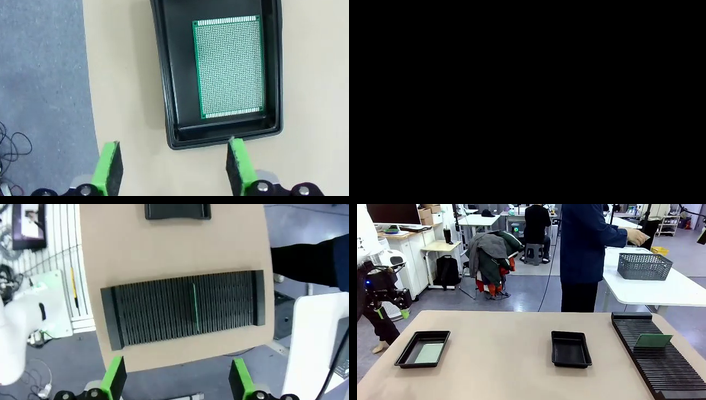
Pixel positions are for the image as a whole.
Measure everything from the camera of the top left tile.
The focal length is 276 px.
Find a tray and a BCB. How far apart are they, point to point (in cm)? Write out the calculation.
Tray: at (178, 65), depth ≈ 31.6 cm
BCB: at (228, 68), depth ≈ 31.9 cm
Difference in the image plane ≈ 5.9 cm
Depth difference = 31.9 − 31.6 = 0.3 cm
Distance = √(difference in the image plane² + depth difference²) = √(5.9² + 0.3²) = 5.9 cm
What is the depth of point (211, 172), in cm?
35.7
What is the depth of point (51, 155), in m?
1.315
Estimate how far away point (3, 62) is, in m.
1.185
